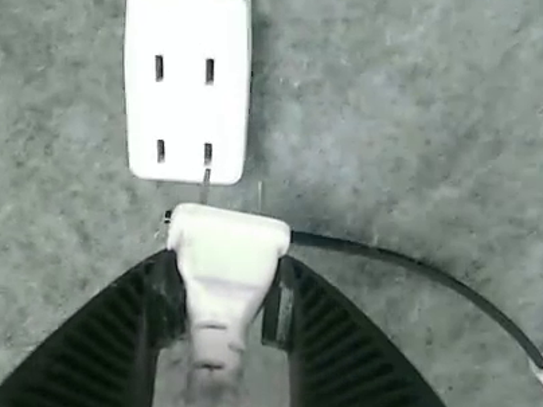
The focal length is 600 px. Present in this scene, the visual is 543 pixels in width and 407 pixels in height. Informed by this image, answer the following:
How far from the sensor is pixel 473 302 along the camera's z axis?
0.20 meters

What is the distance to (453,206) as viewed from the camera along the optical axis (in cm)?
18.4

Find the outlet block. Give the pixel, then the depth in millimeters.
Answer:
(187, 98), 146 millimeters

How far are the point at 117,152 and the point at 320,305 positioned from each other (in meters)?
0.09

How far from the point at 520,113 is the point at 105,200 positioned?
124mm

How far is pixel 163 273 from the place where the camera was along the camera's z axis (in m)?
0.12

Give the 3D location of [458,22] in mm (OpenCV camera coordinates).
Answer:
(49, -47, 157)

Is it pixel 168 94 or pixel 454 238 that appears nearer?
pixel 168 94

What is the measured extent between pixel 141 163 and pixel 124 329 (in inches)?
2.34

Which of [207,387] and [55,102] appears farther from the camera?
[55,102]

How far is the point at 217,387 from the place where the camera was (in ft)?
0.39

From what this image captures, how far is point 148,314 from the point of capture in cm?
11.2

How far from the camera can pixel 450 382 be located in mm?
220

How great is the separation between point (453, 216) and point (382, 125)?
38 mm

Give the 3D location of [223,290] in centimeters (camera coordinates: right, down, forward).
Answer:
(-1.0, 1.7, 12.2)

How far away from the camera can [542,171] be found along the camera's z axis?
17.8 centimetres

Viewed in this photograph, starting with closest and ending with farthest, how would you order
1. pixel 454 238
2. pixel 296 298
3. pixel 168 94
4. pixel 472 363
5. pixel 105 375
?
pixel 105 375, pixel 296 298, pixel 168 94, pixel 454 238, pixel 472 363

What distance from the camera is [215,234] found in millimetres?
124
